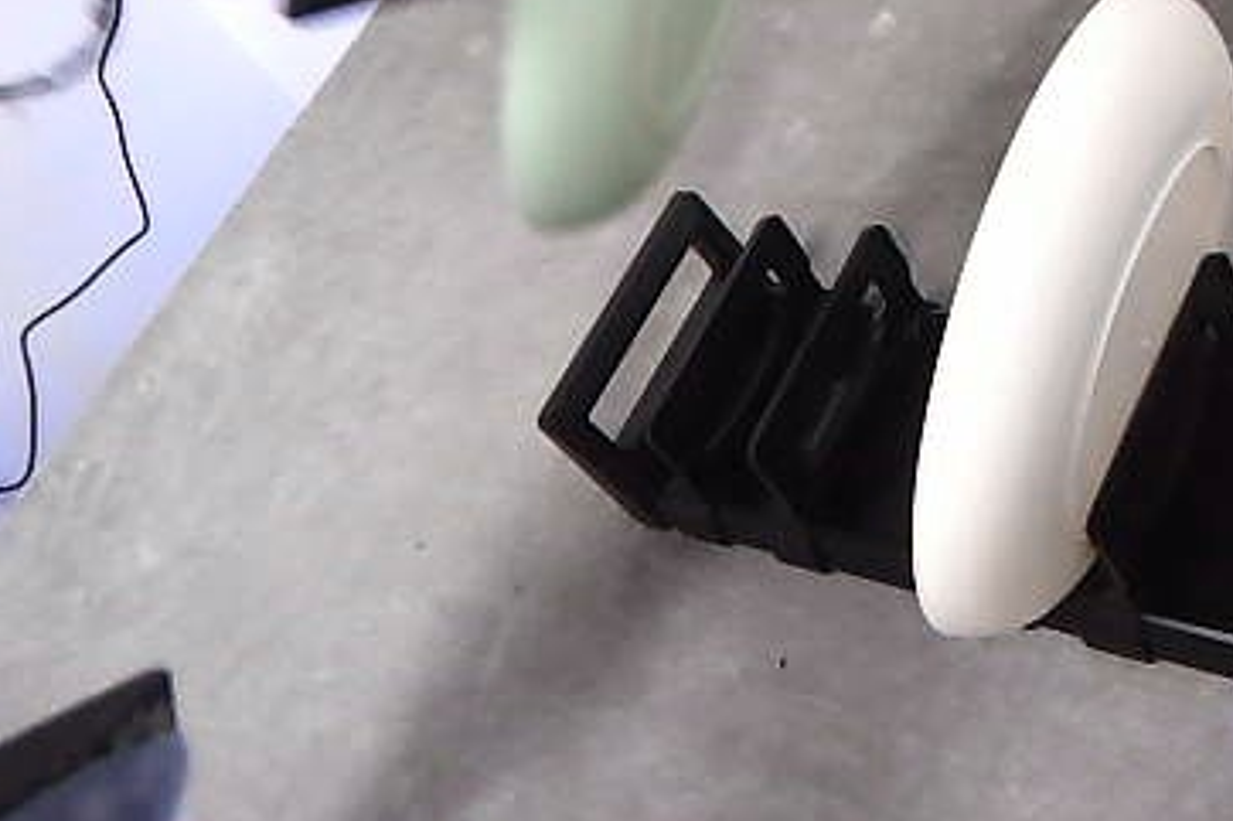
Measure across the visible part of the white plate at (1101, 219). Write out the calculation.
Physical size ≈ 18.3 cm
Opposite edges: (936, 629), (1193, 2)
Apparent size = sqrt((1193 - 936)^2 + (629 - 2)^2) = 678 px
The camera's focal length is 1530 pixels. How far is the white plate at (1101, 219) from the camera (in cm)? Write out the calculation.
Depth = focal length * physical size / apparent size = 1530 * 18.3 / 678 = 41.3 cm
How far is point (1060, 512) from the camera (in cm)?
42.0
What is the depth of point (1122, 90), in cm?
38.0
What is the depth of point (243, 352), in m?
0.879
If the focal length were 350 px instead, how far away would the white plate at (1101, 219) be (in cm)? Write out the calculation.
Depth = focal length * physical size / apparent size = 350 * 18.3 / 678 = 9.4 cm
